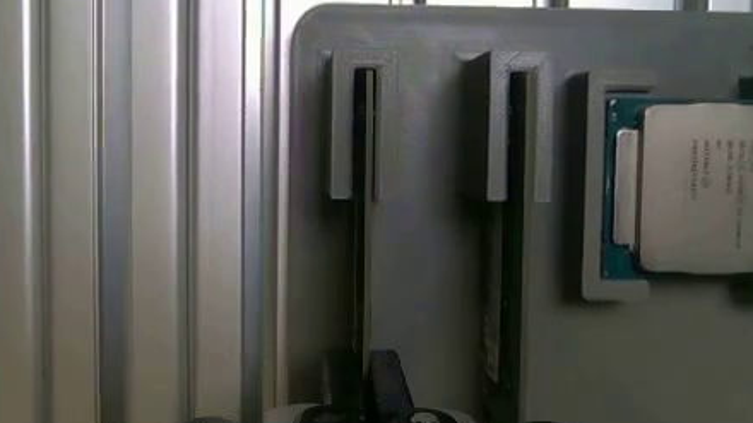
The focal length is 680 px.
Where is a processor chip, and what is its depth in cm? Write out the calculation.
Pixel: (712, 158)
Opposite edges: (712, 273), (715, 104)
Size in the image = sqrt((715 - 712)**2 + (273 - 104)**2) = 169 px
Real size ~ 4.2 cm
Distance from the camera = focal length * real size / size in the image = 680 * 4.2 / 169 = 16.9 cm
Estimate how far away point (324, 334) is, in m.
0.182
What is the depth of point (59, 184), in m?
0.183
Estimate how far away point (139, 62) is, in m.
0.183
